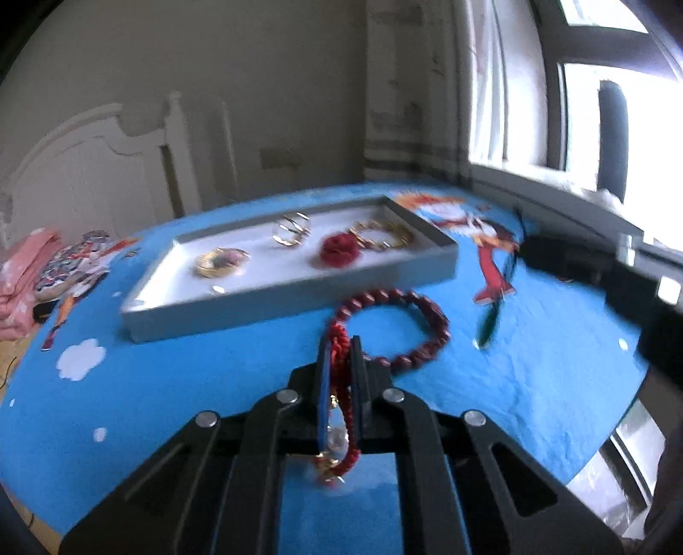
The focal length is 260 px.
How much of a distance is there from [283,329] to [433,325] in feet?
0.352

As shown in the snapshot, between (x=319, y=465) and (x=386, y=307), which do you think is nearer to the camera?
(x=319, y=465)

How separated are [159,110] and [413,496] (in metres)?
1.176

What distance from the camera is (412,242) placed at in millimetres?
277

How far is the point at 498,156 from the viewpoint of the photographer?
1.859ft

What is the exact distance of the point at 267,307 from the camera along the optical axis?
18.9 cm

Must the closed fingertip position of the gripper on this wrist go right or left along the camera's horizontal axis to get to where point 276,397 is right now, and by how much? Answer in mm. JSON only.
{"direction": "left", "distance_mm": 20}

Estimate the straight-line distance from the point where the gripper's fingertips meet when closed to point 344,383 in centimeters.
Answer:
2.7

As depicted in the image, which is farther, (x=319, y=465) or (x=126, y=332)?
(x=126, y=332)

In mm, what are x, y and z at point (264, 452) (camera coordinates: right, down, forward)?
(-18, 41, 52)

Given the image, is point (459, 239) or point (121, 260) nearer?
point (459, 239)

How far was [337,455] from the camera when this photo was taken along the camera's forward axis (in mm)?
101

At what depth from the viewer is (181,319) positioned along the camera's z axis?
0.572 feet

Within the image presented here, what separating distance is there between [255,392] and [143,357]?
0.111 meters

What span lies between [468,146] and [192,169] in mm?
909

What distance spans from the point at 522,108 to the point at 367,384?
0.841 metres

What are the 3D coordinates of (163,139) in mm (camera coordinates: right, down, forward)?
(-665, -532, 715)

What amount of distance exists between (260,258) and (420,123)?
0.657 meters

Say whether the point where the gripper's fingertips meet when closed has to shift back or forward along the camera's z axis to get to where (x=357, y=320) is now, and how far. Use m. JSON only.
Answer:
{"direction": "forward", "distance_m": 0.059}

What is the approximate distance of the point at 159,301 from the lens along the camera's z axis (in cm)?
22.2

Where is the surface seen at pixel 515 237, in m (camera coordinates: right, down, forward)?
(0.237, -0.059, 0.296)

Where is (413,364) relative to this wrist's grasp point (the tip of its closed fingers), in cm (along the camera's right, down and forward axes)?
(4.3, 1.4, 1.3)

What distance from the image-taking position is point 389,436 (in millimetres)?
64

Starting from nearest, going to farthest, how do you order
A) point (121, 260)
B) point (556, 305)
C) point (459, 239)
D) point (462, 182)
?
1. point (556, 305)
2. point (459, 239)
3. point (121, 260)
4. point (462, 182)

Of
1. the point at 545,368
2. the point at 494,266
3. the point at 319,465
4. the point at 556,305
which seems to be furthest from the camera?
the point at 494,266

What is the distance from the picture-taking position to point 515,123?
516 millimetres

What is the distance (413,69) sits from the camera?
55.2cm
